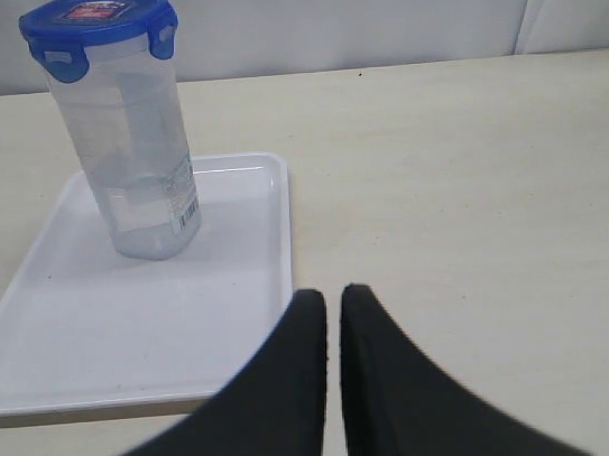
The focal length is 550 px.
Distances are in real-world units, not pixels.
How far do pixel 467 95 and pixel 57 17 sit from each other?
450mm

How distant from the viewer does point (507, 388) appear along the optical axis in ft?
1.046

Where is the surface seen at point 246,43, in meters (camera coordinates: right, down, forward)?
(-0.072, -0.229, 0.675)

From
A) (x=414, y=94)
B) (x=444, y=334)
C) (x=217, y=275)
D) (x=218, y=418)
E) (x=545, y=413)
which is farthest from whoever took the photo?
(x=414, y=94)

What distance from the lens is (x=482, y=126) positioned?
0.563 m

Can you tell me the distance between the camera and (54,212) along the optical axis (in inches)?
18.19

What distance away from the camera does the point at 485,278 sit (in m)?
0.387

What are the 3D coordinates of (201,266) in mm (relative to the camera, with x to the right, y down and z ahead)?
(-77, 28, 416)

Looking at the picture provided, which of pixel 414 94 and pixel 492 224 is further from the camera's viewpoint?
pixel 414 94

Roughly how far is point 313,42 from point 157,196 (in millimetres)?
379

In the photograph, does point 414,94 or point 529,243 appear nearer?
point 529,243

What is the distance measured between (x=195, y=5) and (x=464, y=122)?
0.339 m

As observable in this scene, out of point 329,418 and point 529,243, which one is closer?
point 329,418

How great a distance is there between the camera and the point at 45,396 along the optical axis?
0.332 m

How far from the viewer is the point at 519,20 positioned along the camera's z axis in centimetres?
67.9

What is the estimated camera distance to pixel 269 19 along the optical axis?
65.8 centimetres

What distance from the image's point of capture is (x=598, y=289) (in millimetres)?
374

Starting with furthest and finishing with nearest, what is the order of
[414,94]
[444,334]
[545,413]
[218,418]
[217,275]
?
[414,94], [217,275], [444,334], [545,413], [218,418]

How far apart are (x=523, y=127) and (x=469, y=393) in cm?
53.6

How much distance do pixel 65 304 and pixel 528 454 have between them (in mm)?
386

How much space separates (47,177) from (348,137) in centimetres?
29.2

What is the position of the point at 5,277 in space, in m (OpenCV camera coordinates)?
(-0.220, 0.036, 0.415)

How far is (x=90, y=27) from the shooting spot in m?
0.301
